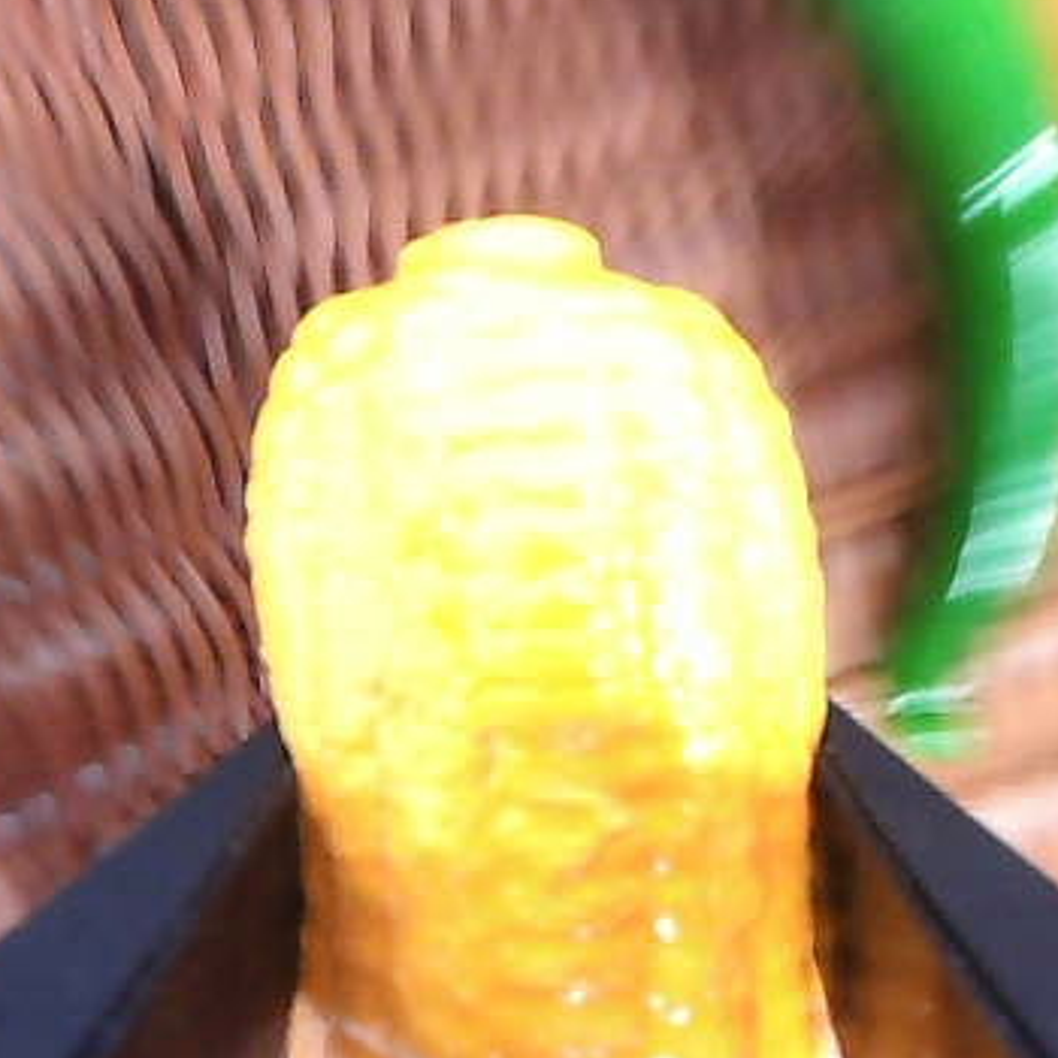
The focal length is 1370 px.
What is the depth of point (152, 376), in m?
0.18
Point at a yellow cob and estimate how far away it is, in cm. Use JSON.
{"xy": [530, 687], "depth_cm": 9.2}
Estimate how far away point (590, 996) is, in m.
0.09
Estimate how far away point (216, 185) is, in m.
0.18
